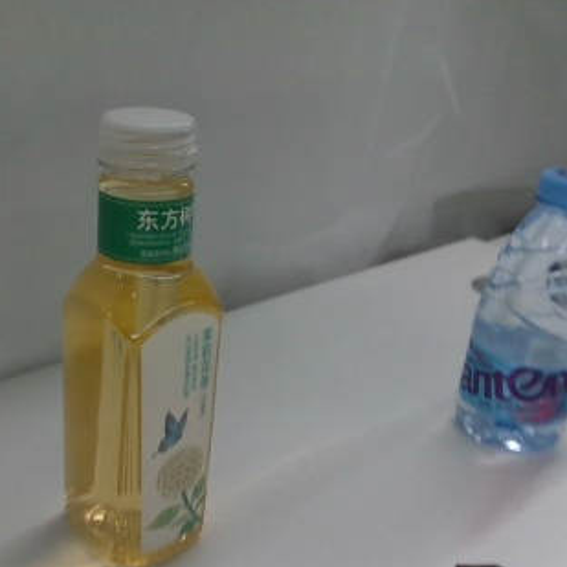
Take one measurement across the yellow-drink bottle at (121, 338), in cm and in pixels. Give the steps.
True span ~ 6.3 cm
Edges: (63, 338), (219, 338)
Span in pixels = 219 - 63 = 156 px
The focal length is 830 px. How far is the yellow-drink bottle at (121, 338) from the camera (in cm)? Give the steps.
Depth = focal length * true span / span in pixels = 830 * 6.3 / 156 = 33.5 cm
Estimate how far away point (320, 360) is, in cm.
54.1
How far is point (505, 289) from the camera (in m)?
0.450
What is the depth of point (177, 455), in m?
0.353
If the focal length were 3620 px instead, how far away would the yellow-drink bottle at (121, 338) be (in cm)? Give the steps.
Depth = focal length * true span / span in pixels = 3620 * 6.3 / 156 = 146.2 cm
